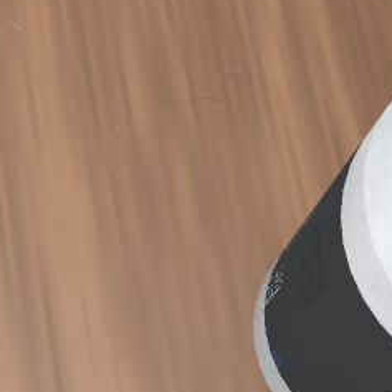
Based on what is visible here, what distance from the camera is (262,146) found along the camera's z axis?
0.980 feet

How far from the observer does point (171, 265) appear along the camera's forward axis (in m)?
0.284

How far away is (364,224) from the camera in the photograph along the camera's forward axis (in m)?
0.186

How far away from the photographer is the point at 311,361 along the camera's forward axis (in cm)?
23.6
